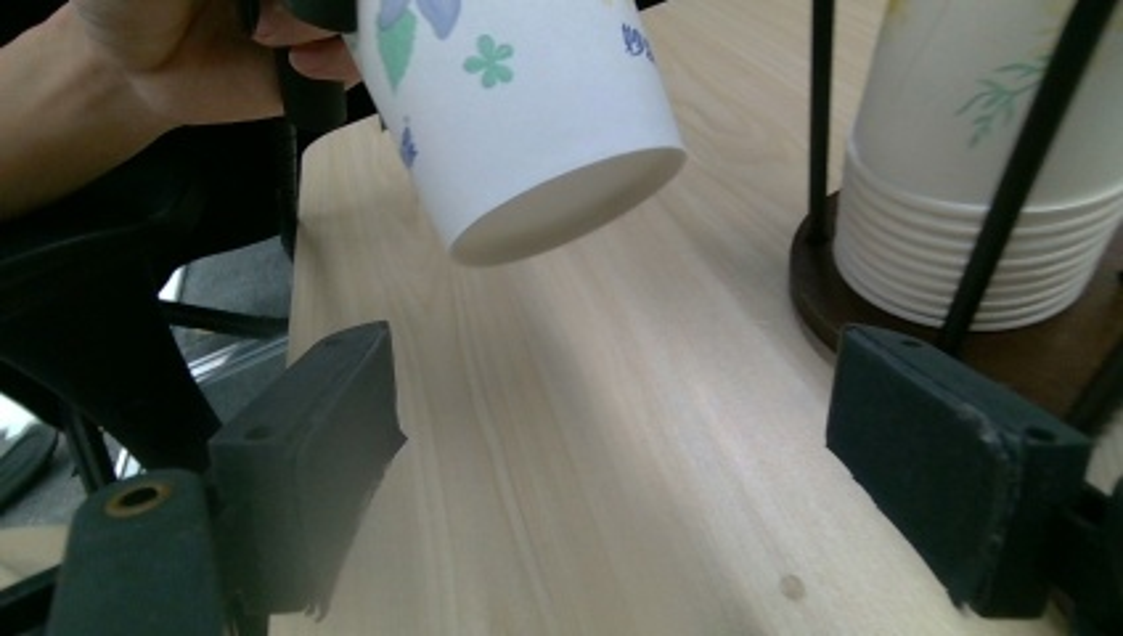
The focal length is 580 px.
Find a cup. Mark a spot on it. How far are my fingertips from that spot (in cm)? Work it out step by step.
Where the fingertips would meet: pixel (605, 350), depth: about 11.2 cm
Cup: pixel (517, 86), depth: about 9.6 cm
Ahead = object depth - fingertip depth = 9.6 - 11.2 = -1.6 cm
Right of the fingertips: about -1.6 cm
Down from the fingertips: about -4.5 cm
Straight-line distance = sqrt(ahead^2 + right^2 + down^2) = sqrt((-1.6)^2 + (-1.6)^2 + (-4.5)^2) = 5.0 cm
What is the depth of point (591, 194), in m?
0.108
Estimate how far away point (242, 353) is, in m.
1.322
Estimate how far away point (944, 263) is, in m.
0.160
